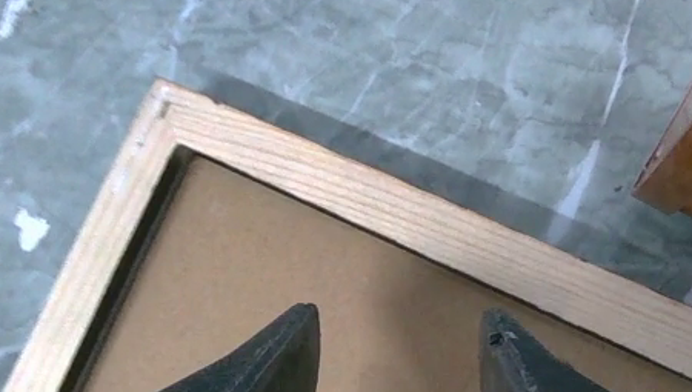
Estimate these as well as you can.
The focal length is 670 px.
**Question:** Depth check: is the spot at <174, 194> in front of the spot at <663, 192> from the camera's point of view?
**Answer:** no

**Question:** distance camera the spot at <177, 348>
**Answer:** 18.8 cm

**Question:** Depth to the spot at <649, 322>, please.
**Answer:** 14.7 cm

**Question:** Tell me the distance from the camera to the spot at <425, 368>.
**Answer:** 17.0 cm

**Question:** What's the camera's distance to the spot at <91, 349>?
**Answer:** 19.1 cm

**Question:** dist the spot at <646, 111> to the spot at <663, 192>?
**Answer:** 4.4 cm

